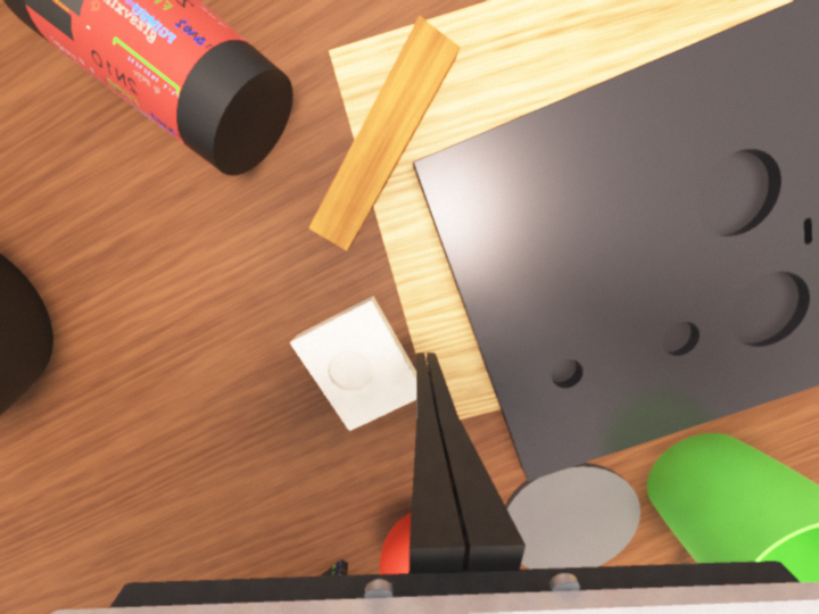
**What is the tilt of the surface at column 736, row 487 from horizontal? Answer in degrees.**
88

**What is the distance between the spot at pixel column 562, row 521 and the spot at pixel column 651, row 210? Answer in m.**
0.210

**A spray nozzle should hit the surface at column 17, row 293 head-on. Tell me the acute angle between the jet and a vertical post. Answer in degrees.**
69

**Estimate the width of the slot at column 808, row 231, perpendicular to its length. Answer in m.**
0.004

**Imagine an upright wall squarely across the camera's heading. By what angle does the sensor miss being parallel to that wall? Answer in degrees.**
74

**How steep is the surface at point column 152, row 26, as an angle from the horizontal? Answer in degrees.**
14

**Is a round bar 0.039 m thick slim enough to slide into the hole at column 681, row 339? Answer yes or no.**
No

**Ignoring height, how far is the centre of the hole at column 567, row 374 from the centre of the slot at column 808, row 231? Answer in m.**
0.141

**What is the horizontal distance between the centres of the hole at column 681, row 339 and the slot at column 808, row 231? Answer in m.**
0.080

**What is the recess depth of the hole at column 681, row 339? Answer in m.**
0.006

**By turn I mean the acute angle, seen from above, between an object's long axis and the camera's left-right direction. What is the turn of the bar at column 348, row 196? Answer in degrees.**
58

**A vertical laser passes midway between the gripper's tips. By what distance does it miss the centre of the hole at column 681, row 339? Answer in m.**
0.146

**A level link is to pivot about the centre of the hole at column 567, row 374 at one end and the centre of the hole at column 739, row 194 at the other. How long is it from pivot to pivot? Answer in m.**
0.123

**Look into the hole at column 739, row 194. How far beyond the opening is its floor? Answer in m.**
0.006

